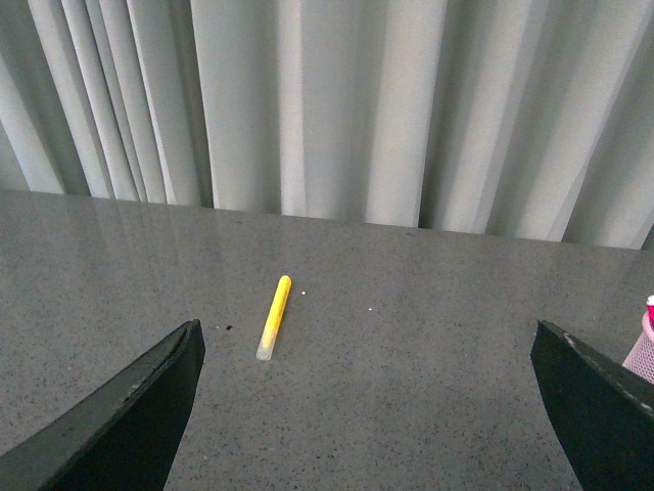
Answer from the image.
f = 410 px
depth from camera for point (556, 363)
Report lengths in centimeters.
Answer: 9.0
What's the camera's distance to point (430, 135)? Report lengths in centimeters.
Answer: 62.4
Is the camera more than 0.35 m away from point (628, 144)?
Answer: Yes.
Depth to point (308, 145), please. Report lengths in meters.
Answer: 0.617
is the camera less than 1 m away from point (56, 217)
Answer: Yes.
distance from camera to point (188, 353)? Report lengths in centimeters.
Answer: 9.1
